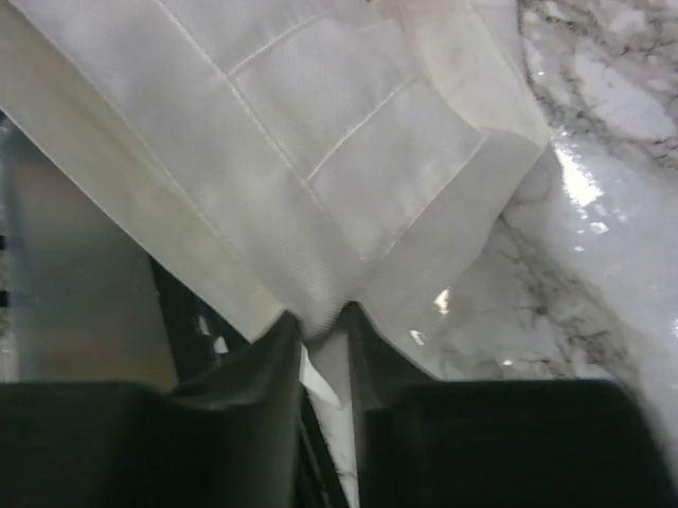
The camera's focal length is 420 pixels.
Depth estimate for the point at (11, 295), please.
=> roughly 69.9 centimeters
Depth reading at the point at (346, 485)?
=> roughly 31.1 centimeters
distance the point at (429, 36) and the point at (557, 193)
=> roughly 13.4 centimeters
